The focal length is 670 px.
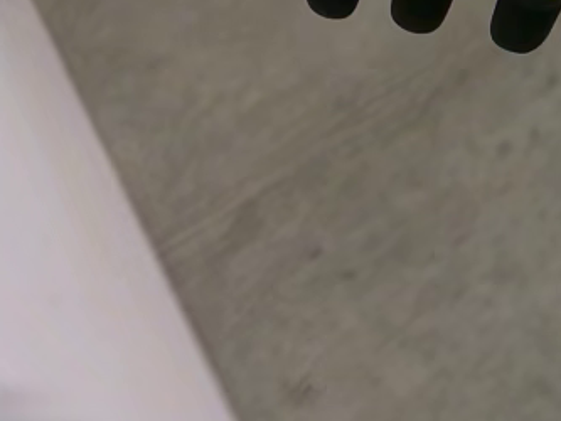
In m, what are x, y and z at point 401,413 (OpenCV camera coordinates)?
(0.109, 0.184, 0.604)

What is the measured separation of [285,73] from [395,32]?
0.395 ft

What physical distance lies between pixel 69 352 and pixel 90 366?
0.020 meters

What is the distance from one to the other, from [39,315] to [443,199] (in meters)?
0.399

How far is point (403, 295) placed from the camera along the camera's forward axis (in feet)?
2.083

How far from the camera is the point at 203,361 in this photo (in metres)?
0.657

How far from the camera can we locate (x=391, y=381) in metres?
0.615

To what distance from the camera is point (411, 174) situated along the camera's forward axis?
2.184 ft

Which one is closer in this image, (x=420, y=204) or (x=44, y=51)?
(x=420, y=204)

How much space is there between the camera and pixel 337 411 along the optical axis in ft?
2.035

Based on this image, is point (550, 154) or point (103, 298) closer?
point (103, 298)

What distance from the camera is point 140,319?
565 mm

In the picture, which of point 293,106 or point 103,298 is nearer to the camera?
point 103,298

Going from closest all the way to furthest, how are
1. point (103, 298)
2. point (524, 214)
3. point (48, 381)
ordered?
point (48, 381), point (103, 298), point (524, 214)

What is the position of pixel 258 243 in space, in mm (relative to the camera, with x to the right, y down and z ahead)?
(-24, 35, 691)

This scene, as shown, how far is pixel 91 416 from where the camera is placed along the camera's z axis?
394 mm

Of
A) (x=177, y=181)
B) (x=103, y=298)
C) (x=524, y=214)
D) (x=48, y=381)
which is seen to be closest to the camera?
(x=48, y=381)

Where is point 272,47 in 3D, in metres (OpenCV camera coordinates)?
(-0.011, -0.180, 0.753)

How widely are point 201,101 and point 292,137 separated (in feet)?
0.398

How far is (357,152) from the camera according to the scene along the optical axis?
2.259ft

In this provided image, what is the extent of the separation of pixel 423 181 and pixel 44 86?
40.9cm

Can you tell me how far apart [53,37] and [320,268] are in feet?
1.568

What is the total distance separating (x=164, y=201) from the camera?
0.737 m
